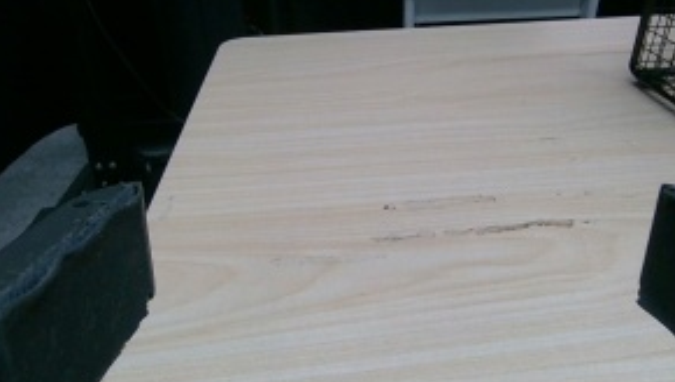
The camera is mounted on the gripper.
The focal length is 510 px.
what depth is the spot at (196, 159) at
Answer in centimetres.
About 31.7 cm.

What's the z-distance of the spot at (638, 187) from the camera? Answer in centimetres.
About 26.0 cm.

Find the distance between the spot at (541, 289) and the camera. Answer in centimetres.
About 20.5 cm.

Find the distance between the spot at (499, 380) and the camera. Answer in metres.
About 0.172 m.

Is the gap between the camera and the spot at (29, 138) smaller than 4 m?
Yes.

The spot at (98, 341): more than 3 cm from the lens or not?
Yes.

